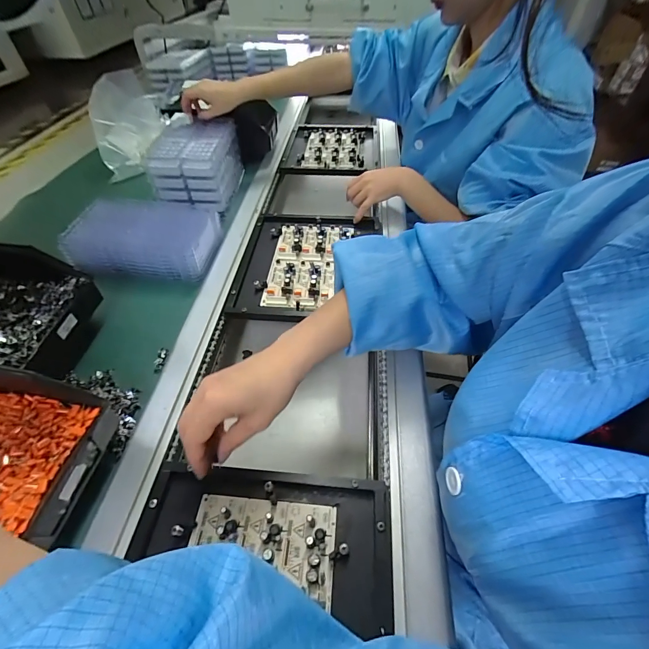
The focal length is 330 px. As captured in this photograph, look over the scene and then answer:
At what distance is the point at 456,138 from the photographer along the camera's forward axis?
1.806 ft

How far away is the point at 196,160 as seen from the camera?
581 mm

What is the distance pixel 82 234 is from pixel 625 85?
1845mm

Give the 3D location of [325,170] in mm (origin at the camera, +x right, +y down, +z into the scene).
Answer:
(2, -341, 737)

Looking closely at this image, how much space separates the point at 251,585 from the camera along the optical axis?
0.561ft

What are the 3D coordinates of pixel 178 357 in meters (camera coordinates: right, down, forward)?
(-0.196, 0.045, 0.449)

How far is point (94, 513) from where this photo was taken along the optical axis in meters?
0.32

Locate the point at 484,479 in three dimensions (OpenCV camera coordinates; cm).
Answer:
(11.2, 10.9, 23.4)

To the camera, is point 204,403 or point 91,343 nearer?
point 204,403

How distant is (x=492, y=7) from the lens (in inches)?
16.60

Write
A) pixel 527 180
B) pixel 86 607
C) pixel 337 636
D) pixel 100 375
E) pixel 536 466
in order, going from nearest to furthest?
pixel 86 607, pixel 536 466, pixel 337 636, pixel 100 375, pixel 527 180

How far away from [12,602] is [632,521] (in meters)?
0.28

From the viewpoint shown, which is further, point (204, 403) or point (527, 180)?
point (527, 180)

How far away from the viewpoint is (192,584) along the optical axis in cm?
16.2

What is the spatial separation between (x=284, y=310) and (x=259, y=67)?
951 mm

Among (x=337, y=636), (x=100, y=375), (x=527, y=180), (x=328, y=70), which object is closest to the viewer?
(x=337, y=636)

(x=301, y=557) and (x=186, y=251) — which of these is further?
(x=186, y=251)

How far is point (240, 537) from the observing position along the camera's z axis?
31.4 centimetres

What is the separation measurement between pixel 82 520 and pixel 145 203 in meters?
0.46

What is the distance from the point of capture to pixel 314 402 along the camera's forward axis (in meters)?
0.51

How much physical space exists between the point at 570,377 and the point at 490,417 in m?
0.07

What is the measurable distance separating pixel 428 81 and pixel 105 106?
2.072 ft

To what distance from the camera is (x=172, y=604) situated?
0.15m
